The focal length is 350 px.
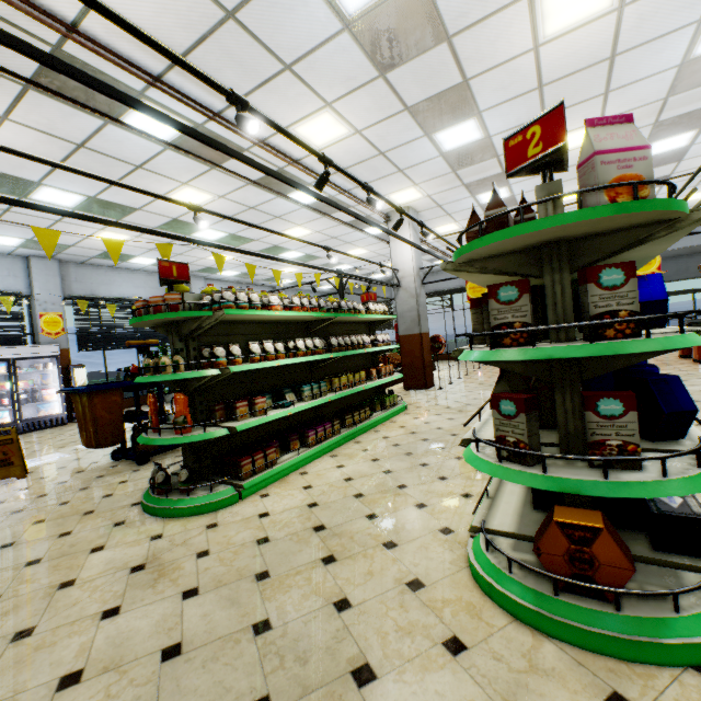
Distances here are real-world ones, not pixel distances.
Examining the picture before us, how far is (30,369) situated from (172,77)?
9.08 meters

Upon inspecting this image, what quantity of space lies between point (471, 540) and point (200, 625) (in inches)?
65.6

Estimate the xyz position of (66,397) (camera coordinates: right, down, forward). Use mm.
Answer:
(-8686, 1423, 10711)

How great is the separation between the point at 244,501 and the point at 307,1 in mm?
5136

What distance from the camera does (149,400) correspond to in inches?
143

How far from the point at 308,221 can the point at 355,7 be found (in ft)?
20.6

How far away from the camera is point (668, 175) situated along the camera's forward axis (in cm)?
924

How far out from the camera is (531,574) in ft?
6.03

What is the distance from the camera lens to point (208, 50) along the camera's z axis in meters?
4.07

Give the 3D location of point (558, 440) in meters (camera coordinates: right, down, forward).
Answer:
(1.24, 0.54, 2.10)

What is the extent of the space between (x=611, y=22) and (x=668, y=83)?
2233 mm

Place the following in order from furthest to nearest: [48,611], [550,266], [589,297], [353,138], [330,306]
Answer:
[353,138], [330,306], [48,611], [550,266], [589,297]

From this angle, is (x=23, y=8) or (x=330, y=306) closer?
(x=23, y=8)

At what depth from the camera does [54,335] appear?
1058 centimetres

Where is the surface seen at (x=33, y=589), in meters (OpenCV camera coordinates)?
(-2.17, 1.64, 2.40)

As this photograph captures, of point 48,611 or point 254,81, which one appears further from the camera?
point 254,81

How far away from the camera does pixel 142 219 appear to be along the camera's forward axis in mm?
8570

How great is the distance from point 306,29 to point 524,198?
340 cm

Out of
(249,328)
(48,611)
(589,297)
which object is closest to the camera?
(589,297)

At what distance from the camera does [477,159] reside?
287 inches

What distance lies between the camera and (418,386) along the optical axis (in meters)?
9.62

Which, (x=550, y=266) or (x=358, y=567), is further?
(x=358, y=567)

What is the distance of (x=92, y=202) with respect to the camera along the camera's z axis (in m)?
7.42
